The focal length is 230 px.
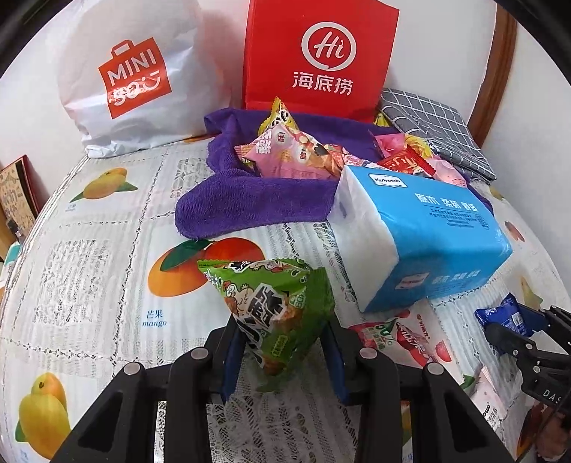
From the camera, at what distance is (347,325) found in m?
0.129

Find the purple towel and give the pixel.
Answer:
(249, 200)

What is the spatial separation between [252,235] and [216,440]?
0.139 metres

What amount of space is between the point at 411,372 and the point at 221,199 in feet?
0.491

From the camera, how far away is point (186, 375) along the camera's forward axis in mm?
58

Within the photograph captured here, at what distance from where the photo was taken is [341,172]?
0.162 meters

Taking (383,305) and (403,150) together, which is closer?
(383,305)

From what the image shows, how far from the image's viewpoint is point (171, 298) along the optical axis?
0.126 metres

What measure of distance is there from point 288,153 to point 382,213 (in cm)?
9.7

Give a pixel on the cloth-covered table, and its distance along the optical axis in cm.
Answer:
(99, 253), 13.8 cm

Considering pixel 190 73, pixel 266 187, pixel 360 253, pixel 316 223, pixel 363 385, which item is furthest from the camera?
pixel 190 73

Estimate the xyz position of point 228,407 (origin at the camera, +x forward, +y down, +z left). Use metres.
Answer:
(0.087, 0.086, 0.028)

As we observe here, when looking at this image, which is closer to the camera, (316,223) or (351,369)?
(351,369)

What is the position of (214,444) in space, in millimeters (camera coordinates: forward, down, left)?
(70, 100, 34)

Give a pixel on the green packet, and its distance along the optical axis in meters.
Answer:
(275,310), 0.079 meters

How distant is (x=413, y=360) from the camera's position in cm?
9.3

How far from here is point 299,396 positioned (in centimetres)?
9.5

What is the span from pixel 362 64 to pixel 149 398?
42.4cm

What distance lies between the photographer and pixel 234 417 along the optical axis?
0.273 feet

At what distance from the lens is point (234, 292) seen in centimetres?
8.8
